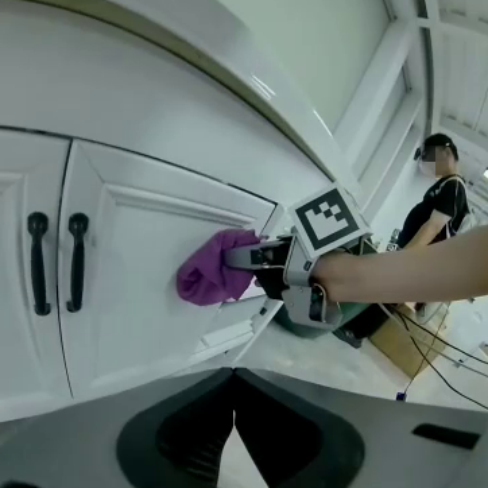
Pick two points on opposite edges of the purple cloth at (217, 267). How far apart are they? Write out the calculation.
Real span ≈ 10.9 cm
Opposite edges: (217, 233), (217, 302)
Span in pixels = 302 − 233 = 69 px
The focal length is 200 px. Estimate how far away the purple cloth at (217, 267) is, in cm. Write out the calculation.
Depth = focal length × real span / span in pixels = 200 × 10.9 / 69 = 31.6 cm
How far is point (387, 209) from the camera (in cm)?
258.9
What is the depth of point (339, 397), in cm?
6.9
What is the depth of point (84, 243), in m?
0.18
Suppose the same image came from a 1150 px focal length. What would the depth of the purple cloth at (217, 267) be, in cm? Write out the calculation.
Depth = focal length × real span / span in pixels = 1150 × 10.9 / 69 = 181.7 cm
